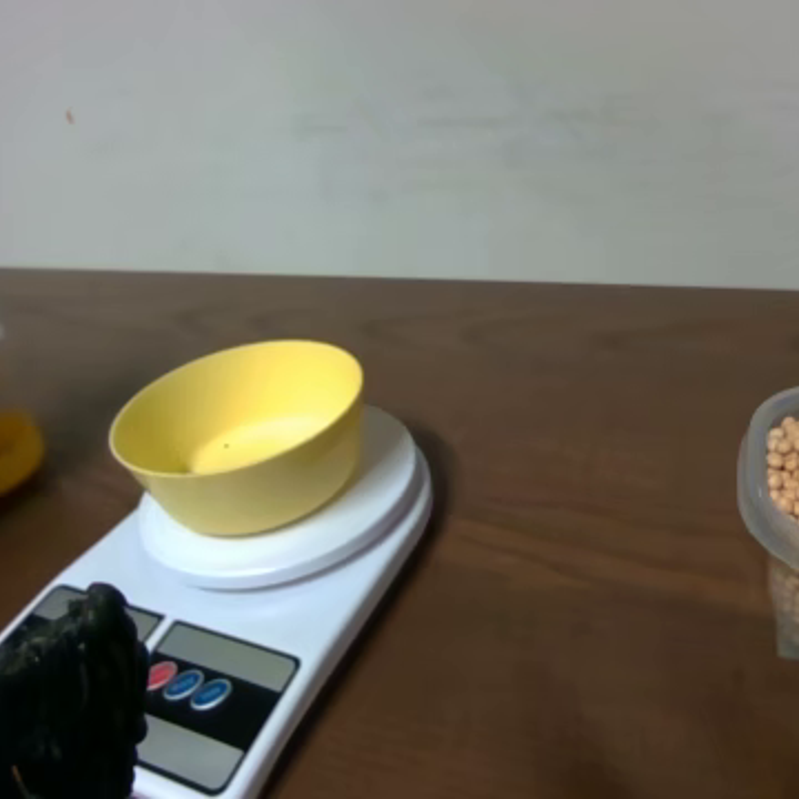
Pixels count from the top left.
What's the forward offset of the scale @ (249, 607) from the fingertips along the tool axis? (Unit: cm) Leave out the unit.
17.0
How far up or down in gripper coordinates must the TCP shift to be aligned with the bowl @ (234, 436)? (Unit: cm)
down 10.6
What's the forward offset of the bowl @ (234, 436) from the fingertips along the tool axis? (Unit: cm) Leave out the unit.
26.4
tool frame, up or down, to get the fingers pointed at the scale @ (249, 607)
down
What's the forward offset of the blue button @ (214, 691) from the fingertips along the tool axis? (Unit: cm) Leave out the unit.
13.0
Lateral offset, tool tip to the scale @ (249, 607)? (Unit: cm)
left 10.1
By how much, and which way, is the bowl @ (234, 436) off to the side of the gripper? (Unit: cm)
left 13.3
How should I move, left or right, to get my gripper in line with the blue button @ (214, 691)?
left
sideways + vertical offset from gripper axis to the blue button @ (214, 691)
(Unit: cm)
left 10.3 / down 14.6
